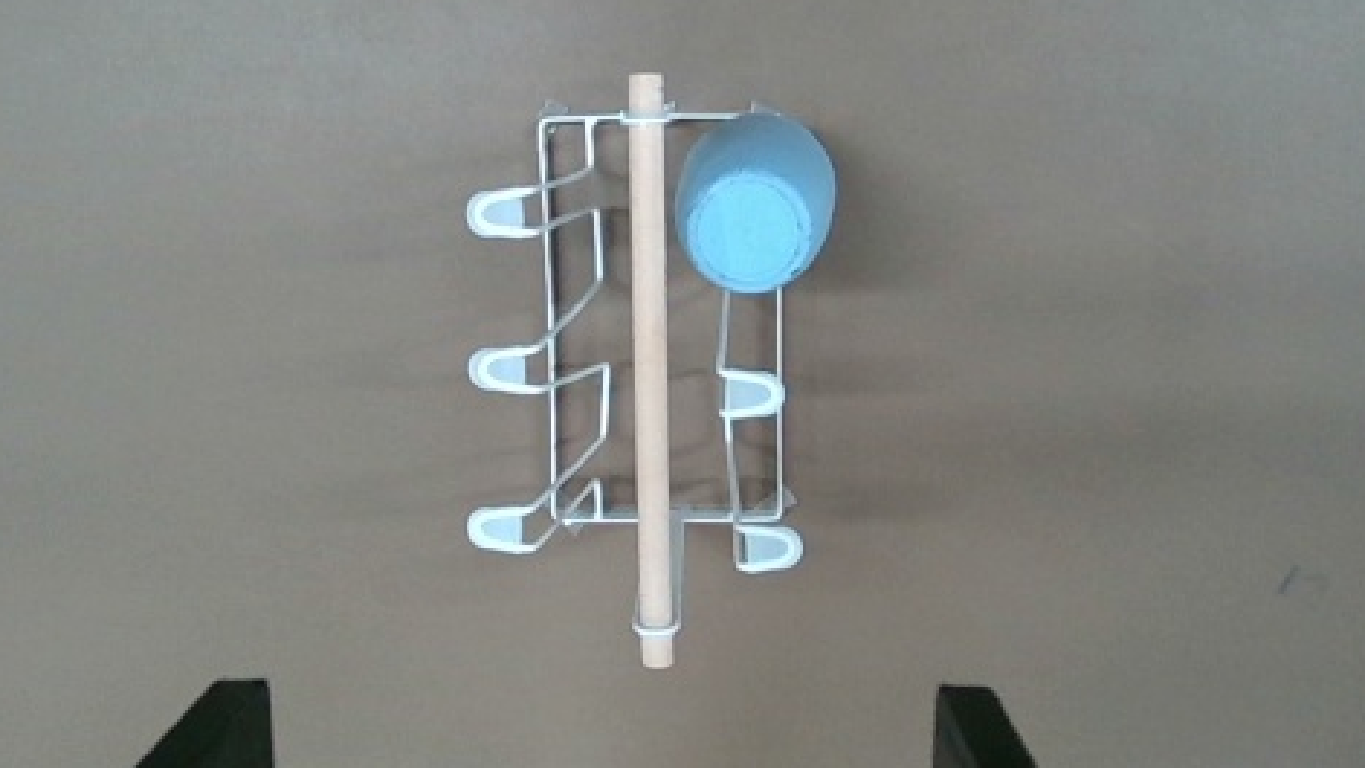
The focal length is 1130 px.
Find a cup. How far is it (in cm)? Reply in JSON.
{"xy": [754, 201], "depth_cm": 46.4}
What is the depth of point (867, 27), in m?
0.605
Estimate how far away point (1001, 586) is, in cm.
65.6
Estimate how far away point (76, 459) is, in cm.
66.2
